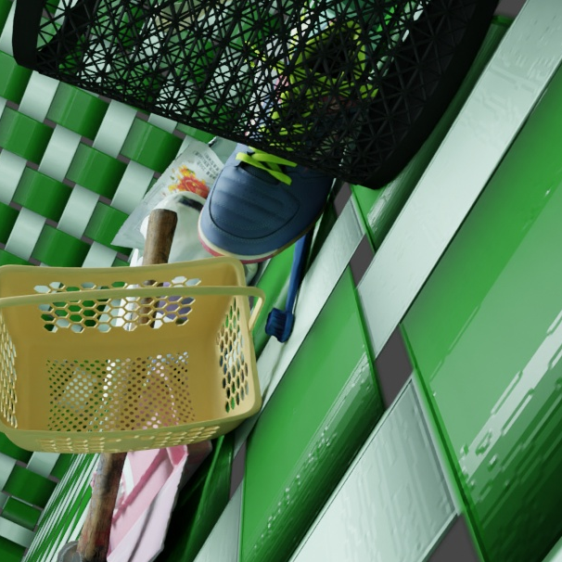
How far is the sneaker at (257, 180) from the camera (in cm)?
68.1
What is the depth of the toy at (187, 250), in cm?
94.2
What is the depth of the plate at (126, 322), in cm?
122.5
